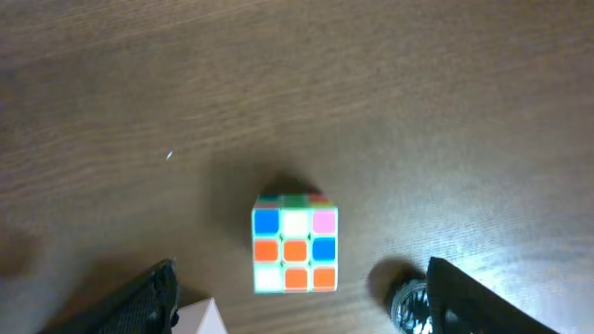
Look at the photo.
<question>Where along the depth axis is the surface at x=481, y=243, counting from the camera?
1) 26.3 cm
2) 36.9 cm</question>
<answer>1)</answer>
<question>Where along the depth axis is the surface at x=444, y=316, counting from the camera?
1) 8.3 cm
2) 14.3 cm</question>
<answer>1)</answer>
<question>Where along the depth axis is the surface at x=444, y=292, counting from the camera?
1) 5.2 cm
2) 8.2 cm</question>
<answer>2)</answer>
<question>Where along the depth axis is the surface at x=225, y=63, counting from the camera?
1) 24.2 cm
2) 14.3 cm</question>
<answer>1)</answer>
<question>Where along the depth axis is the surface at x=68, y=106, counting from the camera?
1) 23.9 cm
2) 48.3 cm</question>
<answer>1)</answer>
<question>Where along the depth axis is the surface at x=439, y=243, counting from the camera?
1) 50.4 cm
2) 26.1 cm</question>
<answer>2)</answer>
